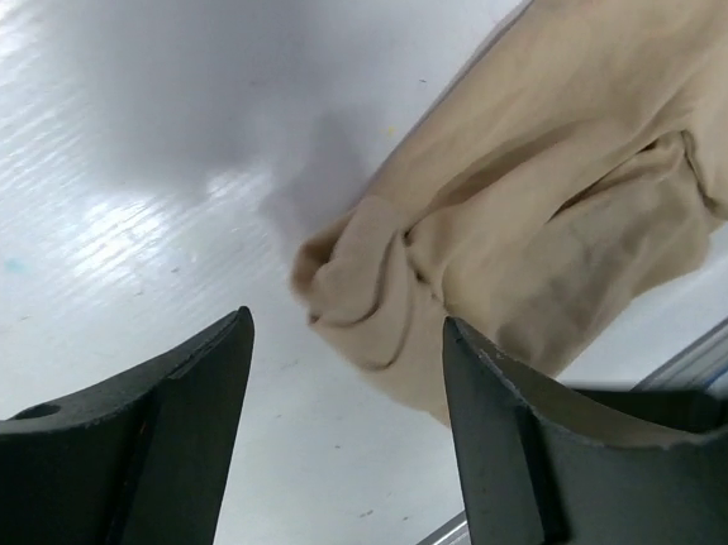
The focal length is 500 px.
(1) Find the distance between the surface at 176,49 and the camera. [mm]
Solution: Around 153 mm
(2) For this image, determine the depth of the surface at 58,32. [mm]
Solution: Around 140 mm
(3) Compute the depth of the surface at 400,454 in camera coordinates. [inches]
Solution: Around 12.7 in
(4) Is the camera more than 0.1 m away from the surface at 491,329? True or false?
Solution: True
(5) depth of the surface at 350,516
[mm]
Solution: Around 338 mm
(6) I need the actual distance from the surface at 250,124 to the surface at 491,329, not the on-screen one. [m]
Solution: Around 0.178 m
